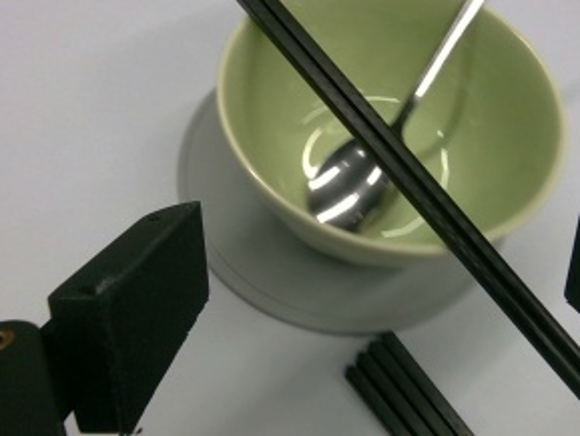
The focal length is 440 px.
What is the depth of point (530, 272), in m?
0.20
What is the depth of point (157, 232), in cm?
7.6
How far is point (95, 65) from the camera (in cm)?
22.6
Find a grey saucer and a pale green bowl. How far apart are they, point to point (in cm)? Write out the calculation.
Grey saucer: at (330, 296), depth ≈ 17.9 cm
Pale green bowl: at (486, 125), depth ≈ 19.3 cm
Gap in the image plane ≈ 10.0 cm
Depth gap = 19.3 - 17.9 = 1.4 cm
Straight-line distance = sqrt(gap in the image plane^2 + depth gap^2) = sqrt(10.0^2 + 1.4^2) = 10.1 cm
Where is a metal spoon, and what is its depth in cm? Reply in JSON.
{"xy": [348, 187], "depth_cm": 17.0}
